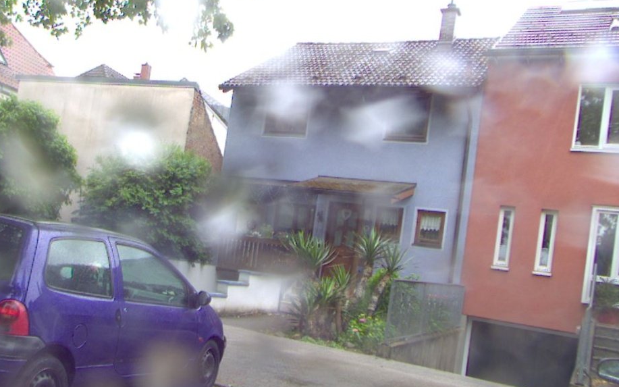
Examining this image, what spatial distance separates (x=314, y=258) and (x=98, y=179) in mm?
8468

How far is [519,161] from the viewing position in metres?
16.7

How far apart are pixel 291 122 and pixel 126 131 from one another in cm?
596

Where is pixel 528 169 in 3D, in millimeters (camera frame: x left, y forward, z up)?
(-4994, 16580, 516)

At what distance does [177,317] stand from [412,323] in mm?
6979

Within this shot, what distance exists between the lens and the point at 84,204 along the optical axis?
2161 cm

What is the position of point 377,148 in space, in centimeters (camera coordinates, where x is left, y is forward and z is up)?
(-169, 1798, 113)

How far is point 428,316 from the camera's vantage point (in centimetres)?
1315

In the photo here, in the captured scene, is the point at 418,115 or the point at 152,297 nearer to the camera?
the point at 152,297

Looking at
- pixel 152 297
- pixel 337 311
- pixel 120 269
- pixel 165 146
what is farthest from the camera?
pixel 165 146

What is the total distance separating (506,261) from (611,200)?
8.12ft

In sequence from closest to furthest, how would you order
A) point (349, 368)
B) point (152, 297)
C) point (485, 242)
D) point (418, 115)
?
point (152, 297)
point (349, 368)
point (485, 242)
point (418, 115)

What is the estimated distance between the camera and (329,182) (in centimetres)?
1759

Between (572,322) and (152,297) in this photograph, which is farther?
(572,322)

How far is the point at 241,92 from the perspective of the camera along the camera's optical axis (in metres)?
19.7

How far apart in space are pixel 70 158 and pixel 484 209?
35.6 feet

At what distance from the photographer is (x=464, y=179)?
16938 mm

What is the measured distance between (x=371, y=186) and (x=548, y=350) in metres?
5.38

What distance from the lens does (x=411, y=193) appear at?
17.2 meters

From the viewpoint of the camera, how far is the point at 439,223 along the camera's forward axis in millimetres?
17275

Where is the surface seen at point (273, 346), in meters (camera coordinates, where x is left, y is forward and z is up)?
(0.55, 9.99, -2.21)

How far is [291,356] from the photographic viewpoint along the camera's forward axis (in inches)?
363

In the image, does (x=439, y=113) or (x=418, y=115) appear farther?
(x=418, y=115)
